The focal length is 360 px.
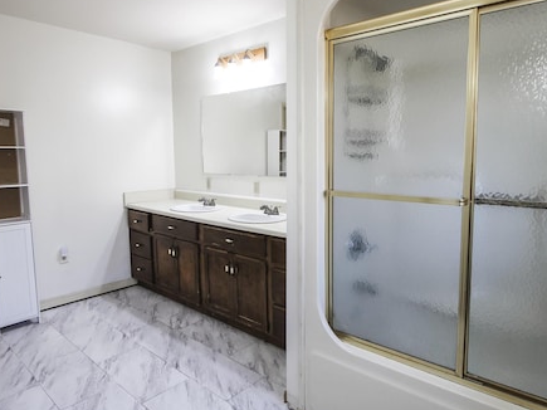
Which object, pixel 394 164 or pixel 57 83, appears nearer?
pixel 394 164

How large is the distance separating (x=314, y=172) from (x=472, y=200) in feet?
2.39

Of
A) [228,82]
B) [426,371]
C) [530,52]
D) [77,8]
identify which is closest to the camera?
[530,52]

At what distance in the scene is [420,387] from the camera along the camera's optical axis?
1524mm

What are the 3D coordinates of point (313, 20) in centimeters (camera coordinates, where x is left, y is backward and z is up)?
(-20, -171, 90)

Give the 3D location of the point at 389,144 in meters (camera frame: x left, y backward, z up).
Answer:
(-0.53, -1.59, 0.28)

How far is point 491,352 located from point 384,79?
123 centimetres

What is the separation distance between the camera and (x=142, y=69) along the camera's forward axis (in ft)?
13.0

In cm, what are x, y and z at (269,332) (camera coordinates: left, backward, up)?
(1, -269, -92)

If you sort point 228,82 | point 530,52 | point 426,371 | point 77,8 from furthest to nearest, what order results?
point 228,82 → point 77,8 → point 426,371 → point 530,52

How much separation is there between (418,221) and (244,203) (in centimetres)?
220

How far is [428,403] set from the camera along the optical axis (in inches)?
59.2

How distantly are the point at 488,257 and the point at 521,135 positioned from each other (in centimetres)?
48

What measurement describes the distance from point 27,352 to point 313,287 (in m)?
2.27

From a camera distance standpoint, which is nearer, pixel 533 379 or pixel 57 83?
pixel 533 379

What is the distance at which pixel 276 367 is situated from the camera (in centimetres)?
247

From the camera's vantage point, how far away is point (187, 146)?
4.10 m

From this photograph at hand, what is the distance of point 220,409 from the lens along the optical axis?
2105mm

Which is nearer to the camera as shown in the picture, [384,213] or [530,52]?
[530,52]

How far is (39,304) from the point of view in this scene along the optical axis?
11.4ft

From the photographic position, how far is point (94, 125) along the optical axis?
12.1 feet

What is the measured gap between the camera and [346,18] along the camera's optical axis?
1856 millimetres

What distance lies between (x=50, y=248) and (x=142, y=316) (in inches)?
42.6
